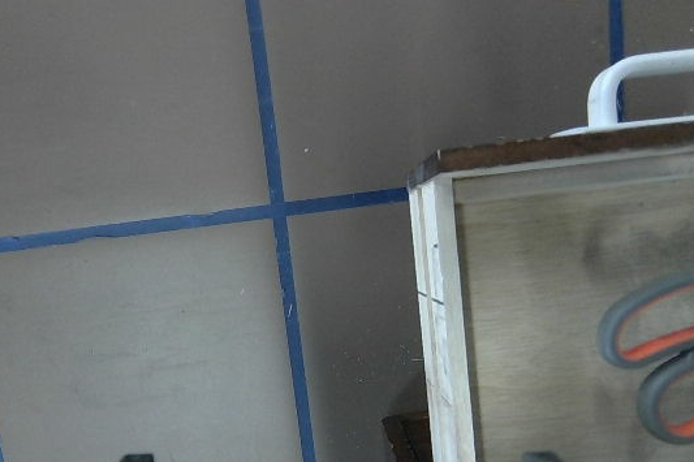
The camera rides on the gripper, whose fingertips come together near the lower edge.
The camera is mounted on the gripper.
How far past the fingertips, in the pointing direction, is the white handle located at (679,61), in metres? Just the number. 0.146
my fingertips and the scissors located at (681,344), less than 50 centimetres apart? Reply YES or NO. YES.
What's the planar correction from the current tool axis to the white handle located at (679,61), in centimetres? right by 15.9, up by 12.5
